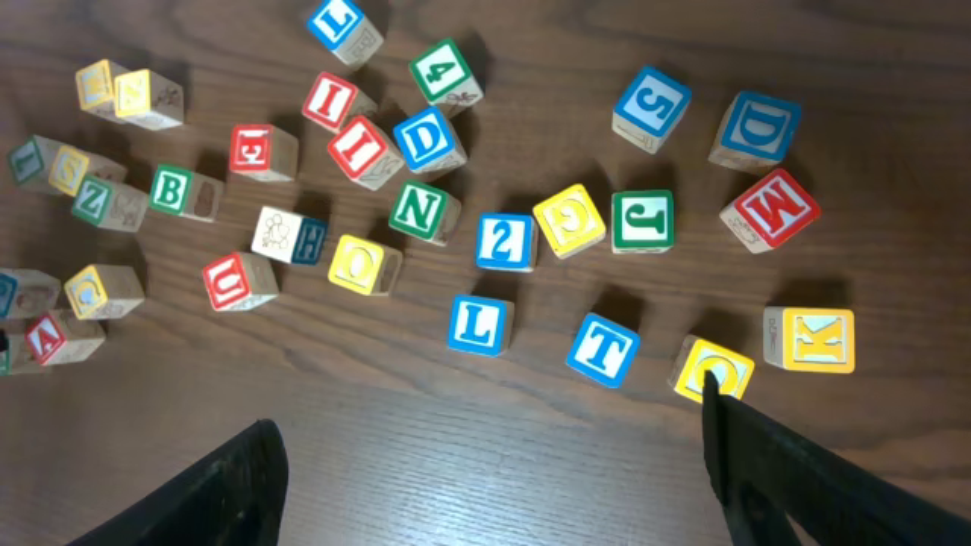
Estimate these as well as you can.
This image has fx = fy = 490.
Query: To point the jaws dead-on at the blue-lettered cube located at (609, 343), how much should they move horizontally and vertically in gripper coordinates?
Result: Move the gripper 0.066 m right and 0.069 m down.
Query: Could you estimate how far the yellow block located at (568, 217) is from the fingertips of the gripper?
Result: Roughly 0.188 m.
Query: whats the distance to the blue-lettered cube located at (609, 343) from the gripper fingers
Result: The gap is 0.174 m.
